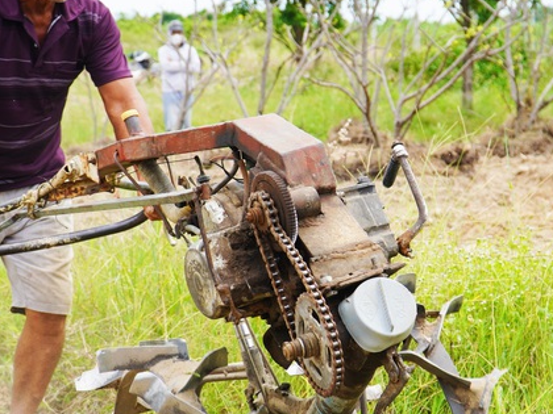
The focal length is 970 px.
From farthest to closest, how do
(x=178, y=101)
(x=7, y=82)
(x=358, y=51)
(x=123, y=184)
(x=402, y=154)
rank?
(x=178, y=101)
(x=358, y=51)
(x=7, y=82)
(x=123, y=184)
(x=402, y=154)

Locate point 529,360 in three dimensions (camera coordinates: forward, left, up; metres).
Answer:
(3.62, -0.97, -0.59)

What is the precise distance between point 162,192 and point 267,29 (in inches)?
176

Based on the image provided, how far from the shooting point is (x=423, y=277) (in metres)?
3.87

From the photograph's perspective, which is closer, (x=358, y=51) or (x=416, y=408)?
(x=416, y=408)

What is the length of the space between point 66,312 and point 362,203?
165cm

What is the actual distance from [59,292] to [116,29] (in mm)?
936

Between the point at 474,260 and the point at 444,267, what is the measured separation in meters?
0.13

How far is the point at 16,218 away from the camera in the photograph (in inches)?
103

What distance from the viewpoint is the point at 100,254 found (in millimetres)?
4905

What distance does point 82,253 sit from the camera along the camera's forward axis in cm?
514

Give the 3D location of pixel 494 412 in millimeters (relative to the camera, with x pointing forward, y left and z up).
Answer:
(3289, -755, -712)

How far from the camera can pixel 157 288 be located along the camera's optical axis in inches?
171

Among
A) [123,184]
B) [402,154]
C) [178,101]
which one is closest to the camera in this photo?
[402,154]

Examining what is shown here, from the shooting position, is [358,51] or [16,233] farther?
[358,51]

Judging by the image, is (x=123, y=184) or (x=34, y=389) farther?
(x=34, y=389)

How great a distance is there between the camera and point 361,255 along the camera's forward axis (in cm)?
194

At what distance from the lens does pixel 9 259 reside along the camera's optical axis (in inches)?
134

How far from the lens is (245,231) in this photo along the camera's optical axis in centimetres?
213

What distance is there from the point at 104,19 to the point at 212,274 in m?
1.51

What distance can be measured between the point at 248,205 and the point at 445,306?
0.64 metres

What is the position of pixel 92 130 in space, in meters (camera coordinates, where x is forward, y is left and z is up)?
(10.52, 1.97, 0.82)

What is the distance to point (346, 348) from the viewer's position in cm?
193
